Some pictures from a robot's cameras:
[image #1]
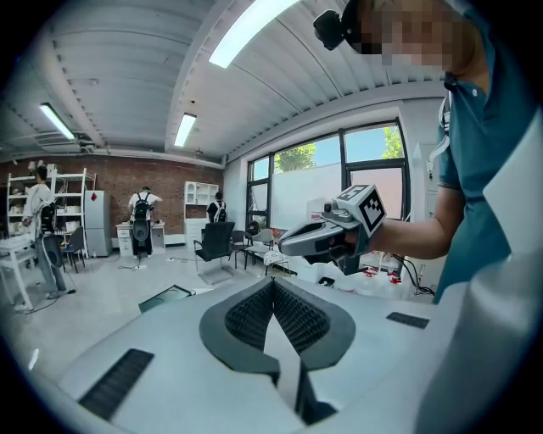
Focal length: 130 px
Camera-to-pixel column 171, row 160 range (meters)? 3.6 metres.
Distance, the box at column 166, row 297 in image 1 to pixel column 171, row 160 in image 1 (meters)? 4.7 metres.
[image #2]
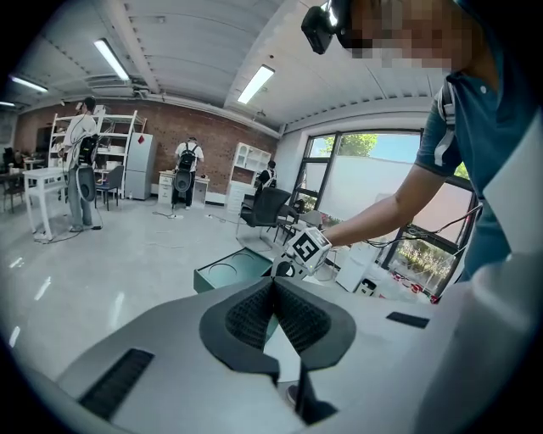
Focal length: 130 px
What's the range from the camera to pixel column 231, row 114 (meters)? 3.3 metres.
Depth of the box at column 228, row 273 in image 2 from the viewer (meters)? 0.5 metres.
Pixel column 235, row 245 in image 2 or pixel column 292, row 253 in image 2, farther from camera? Pixel column 235, row 245 in image 2.
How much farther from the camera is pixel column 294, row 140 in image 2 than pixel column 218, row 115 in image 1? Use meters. 1.7 metres.
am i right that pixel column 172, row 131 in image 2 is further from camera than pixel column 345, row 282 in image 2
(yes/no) Yes.
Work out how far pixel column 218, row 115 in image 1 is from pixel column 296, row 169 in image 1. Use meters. 2.3 metres.
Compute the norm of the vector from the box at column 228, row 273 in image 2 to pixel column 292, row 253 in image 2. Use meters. 0.3 metres.
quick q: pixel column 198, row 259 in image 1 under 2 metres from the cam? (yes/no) No.
